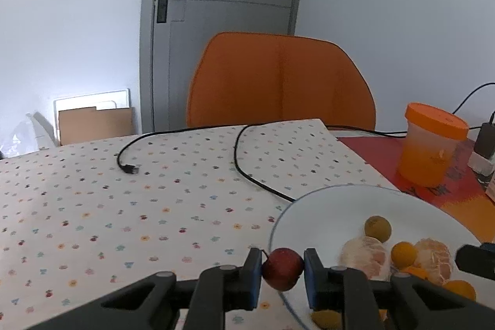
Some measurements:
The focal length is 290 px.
1. If the image's left-right axis were kept as is, which side of the orange-lidded cup would the small dark red fruit seen at (x=284, y=266) be on: right or left?
left
2. If a function returns true when its first argument is nearer the camera, does `check(the small dark red fruit seen at (x=284, y=266), the orange-lidded cup)` return true?
yes
3. If the two objects were actually the same size, which would look bigger in the image, the small orange fruit seen at (x=459, y=284) or the orange-lidded cup?
the small orange fruit
4. If a sideways scanning beam hits the orange-lidded cup after the small dark red fruit seen at (x=284, y=266), is it travelling toward the right or left?
right
